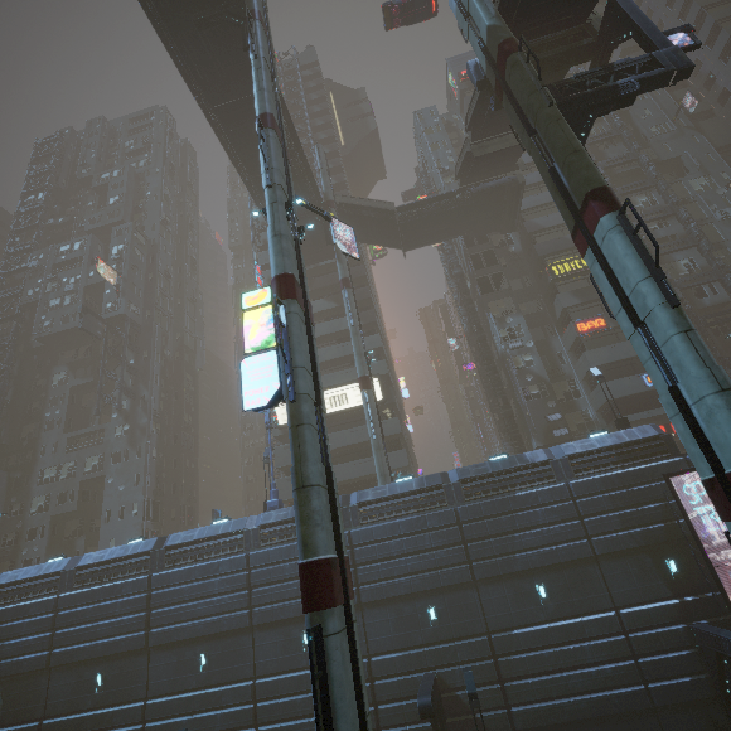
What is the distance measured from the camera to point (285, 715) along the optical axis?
19.1 metres

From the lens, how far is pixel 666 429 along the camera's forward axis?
31959 mm

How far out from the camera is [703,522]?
61.6 ft

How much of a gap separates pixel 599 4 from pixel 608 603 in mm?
79641

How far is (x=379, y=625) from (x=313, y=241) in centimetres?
3490

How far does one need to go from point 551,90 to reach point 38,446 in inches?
2271

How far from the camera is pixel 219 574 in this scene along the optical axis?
74.2 feet

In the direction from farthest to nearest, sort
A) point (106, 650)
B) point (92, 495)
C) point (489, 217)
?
1. point (92, 495)
2. point (489, 217)
3. point (106, 650)

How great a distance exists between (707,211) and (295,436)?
49.1m

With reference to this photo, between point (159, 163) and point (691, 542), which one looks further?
point (159, 163)

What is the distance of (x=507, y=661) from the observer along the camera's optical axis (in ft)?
59.6

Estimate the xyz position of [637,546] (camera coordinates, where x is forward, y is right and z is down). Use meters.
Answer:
(18.95, 13.21, 8.79)

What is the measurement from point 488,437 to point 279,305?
4809 cm

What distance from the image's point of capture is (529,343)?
3613cm

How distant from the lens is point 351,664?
9.46 meters

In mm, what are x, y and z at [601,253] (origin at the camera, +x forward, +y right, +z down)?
(12912, 7667, -3590)

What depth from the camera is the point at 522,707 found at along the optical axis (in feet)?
57.0

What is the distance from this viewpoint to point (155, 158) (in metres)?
65.6

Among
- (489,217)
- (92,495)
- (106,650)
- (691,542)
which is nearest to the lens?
(691,542)

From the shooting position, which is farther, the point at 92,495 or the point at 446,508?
the point at 92,495

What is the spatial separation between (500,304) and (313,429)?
31525mm

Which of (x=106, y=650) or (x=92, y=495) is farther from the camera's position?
(x=92, y=495)

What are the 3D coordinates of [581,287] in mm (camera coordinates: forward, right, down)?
(35778, 19450, -6905)
